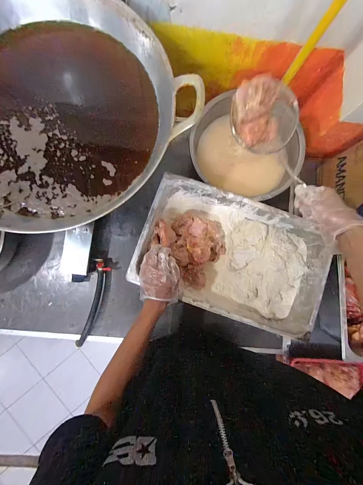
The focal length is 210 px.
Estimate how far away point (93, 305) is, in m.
0.646
